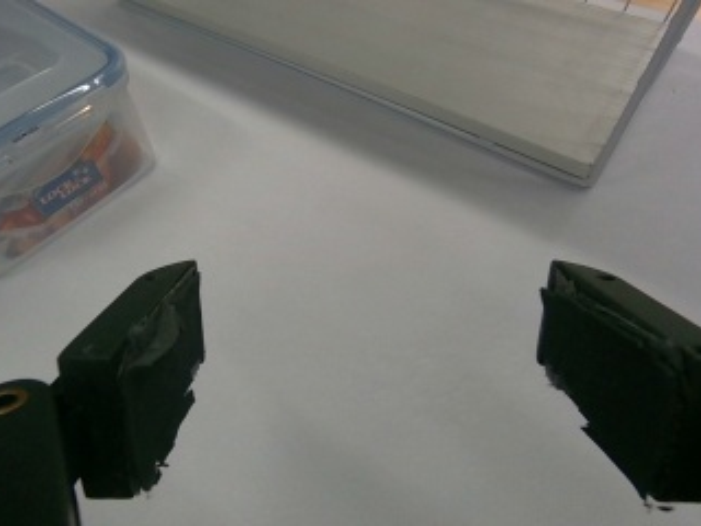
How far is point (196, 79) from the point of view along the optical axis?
12.75 inches

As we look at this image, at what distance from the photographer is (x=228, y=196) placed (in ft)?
0.857

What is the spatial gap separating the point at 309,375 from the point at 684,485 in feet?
0.483

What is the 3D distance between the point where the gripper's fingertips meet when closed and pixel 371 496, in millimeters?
101

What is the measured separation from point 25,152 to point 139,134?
0.195ft

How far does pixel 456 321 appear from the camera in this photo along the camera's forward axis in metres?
0.214

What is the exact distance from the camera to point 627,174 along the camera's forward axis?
0.858 ft

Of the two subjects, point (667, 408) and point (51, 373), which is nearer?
point (667, 408)

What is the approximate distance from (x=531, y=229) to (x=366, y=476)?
144 millimetres

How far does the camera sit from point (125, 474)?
0.067 meters

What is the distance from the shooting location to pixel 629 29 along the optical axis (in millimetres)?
314

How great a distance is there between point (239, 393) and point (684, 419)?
0.535 feet

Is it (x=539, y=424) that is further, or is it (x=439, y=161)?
(x=439, y=161)

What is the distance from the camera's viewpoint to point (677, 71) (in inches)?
12.20

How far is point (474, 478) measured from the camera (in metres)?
0.178

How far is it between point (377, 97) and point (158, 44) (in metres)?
0.181

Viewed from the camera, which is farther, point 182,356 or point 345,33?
point 345,33

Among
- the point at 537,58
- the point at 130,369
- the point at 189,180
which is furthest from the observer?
the point at 537,58

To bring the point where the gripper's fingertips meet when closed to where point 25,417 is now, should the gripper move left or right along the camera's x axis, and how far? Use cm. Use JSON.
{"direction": "left", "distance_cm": 4.6}

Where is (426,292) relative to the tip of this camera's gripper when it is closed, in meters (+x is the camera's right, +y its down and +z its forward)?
(0.031, 0.007, 0.110)

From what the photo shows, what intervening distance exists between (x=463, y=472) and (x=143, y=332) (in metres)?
0.147

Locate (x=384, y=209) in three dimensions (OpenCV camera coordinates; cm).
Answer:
(1.8, -2.8, 25.2)

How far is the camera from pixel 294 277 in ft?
0.755

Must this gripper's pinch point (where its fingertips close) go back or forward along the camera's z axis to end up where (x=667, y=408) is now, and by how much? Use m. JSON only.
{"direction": "back", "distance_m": 0.044}

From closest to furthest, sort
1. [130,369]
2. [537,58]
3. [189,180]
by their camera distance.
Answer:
1. [130,369]
2. [189,180]
3. [537,58]

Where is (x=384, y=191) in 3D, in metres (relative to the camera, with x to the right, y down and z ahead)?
(0.018, -0.039, 0.260)

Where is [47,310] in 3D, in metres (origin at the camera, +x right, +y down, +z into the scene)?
(-0.146, 0.023, 0.222)
